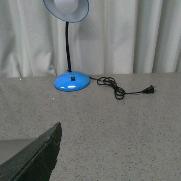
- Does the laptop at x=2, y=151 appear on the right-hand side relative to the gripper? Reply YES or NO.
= NO.
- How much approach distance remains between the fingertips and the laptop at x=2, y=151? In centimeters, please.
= 13.1
